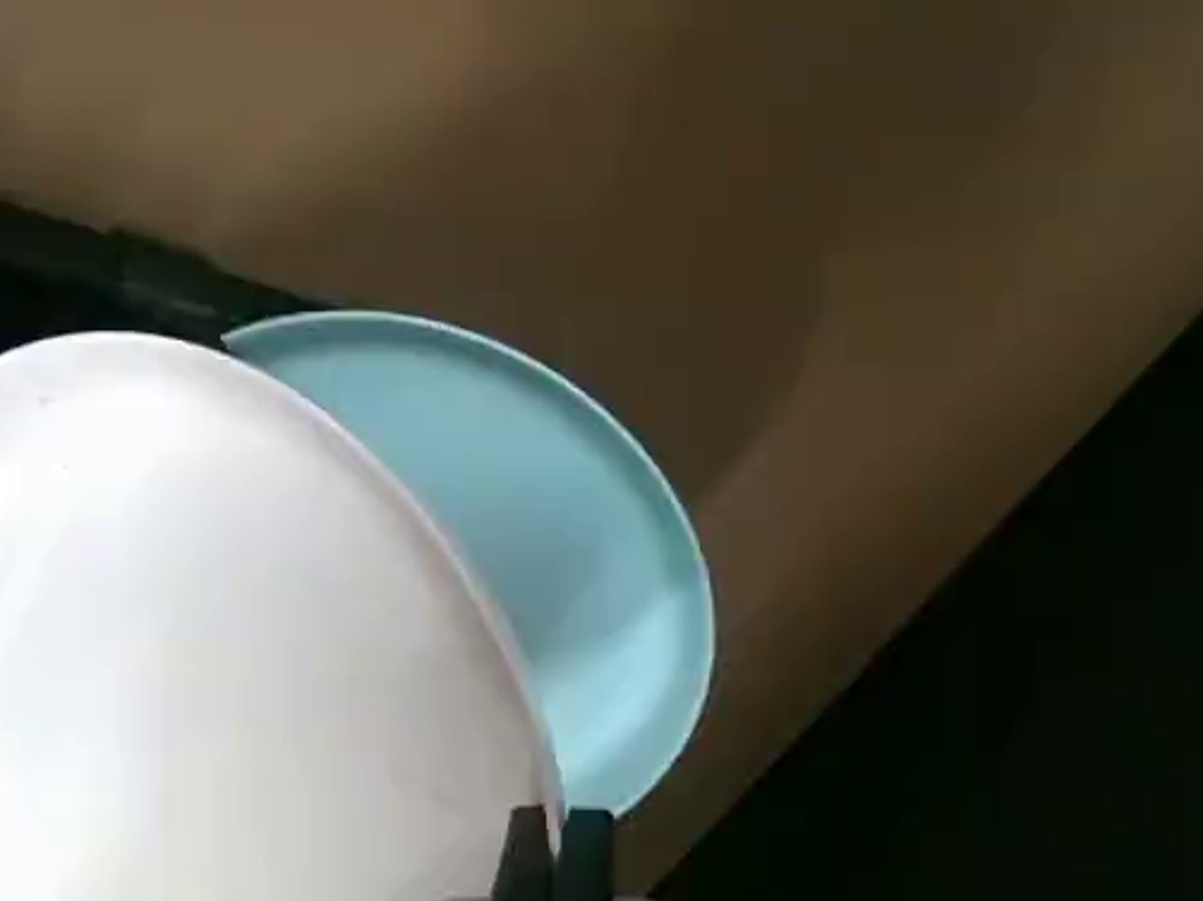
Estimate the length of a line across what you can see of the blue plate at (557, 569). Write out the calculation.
Real size ≈ 14.8 cm
Opposite edges: (373, 313), (690, 740)
Size in the image = √((690 - 373)² + (740 - 313)²) = 532 px
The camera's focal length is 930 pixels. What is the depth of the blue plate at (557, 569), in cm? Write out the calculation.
Depth = focal length · real size / size in the image = 930 · 14.8 / 532 = 25.9 cm
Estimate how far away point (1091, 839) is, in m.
0.535
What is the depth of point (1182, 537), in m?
0.531
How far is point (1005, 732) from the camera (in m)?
0.582
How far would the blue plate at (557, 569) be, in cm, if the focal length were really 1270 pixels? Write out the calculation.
Depth = focal length · real size / size in the image = 1270 · 14.8 / 532 = 35.3 cm
